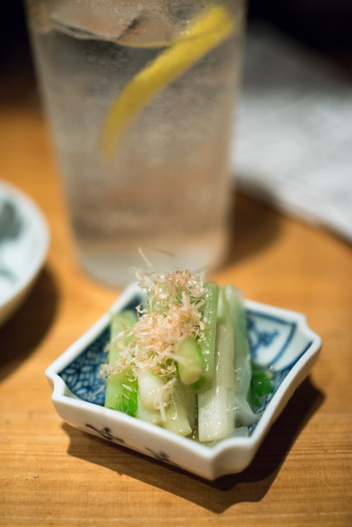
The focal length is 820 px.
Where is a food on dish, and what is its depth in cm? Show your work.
Position in the image: (185, 359)
Opposite edges: (139, 273), (225, 436)
Span in pixels = √((225 - 139)² + (436 - 273)²) = 184 px
Physical span ≈ 6.3 cm
Distance from the camera = focal length × physical span / span in pixels = 820 × 6.3 / 184 = 28.1 cm
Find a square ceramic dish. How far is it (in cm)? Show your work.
Position in the image: (157, 442)
Opposite edges: (56, 405), (308, 370)
Span in pixels = √((308 - 56)² + (405 - 370)²) = 254 px
Physical span ≈ 8.8 cm
Distance from the camera = focal length × physical span / span in pixels = 820 × 8.8 / 254 = 28.4 cm
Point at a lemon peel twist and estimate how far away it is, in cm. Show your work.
Position in the image: (166, 72)
Opposite edges: (101, 139), (225, 11)
Span in pixels = √((225 - 101)² + (139 - 11)²) = 178 px
Physical span ≈ 7.2 cm
Distance from the camera = focal length × physical span / span in pixels = 820 × 7.2 / 178 = 33.2 cm
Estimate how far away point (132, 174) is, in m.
0.363
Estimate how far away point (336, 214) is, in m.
0.430
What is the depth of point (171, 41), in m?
0.323
